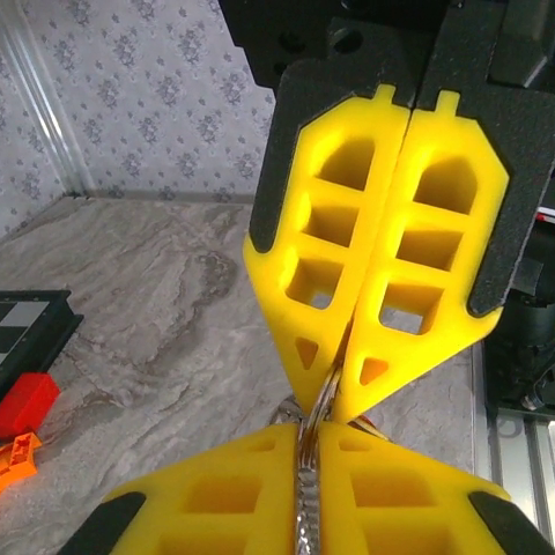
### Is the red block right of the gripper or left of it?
left

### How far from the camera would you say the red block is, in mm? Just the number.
419

